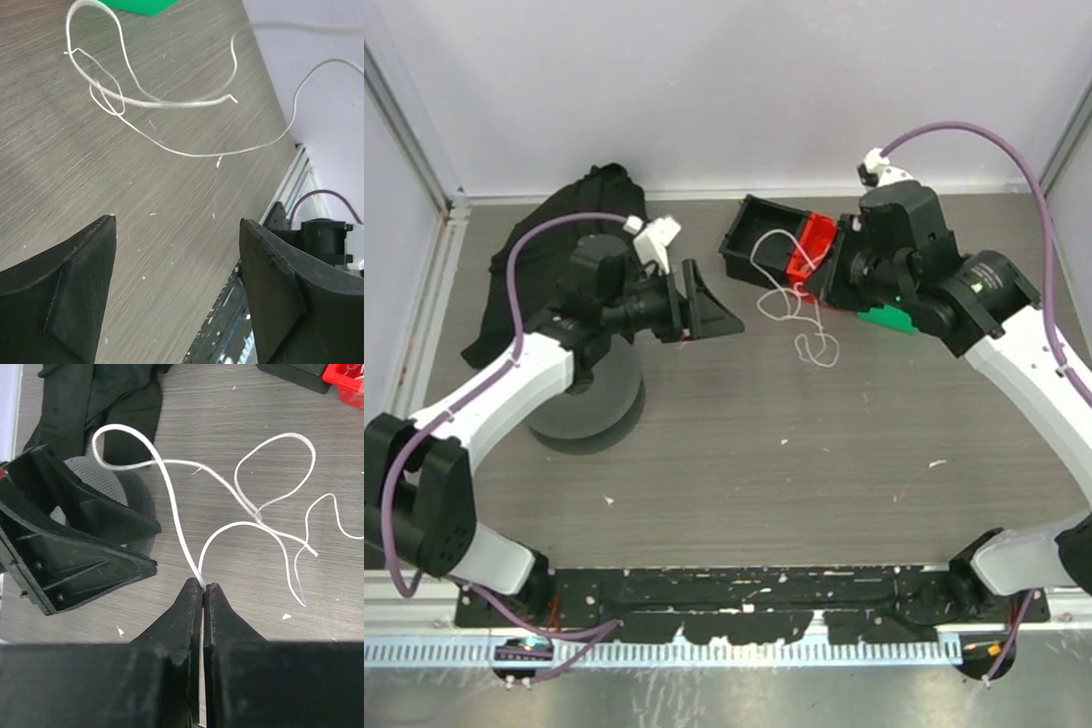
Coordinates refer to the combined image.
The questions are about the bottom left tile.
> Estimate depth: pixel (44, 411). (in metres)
It's roughly 0.642 metres from the lens.
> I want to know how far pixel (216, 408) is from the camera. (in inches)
It's about 18.5 inches away.
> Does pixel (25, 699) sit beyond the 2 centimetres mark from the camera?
yes
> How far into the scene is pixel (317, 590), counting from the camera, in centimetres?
I'd say 39.8 centimetres.
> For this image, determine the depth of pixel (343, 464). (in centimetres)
Approximately 38.4 centimetres.
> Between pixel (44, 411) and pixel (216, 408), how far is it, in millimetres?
358 millimetres
